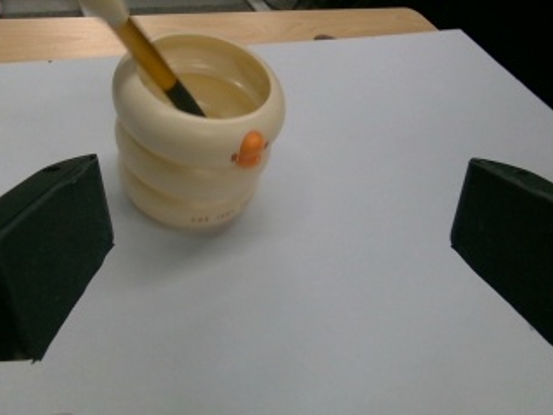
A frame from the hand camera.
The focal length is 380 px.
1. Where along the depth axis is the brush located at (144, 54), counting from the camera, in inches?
6.8 in
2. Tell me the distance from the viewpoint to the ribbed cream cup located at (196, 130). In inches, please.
7.6 in
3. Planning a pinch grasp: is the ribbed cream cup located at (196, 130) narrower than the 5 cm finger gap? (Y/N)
N
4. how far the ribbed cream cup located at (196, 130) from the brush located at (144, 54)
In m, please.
0.042 m
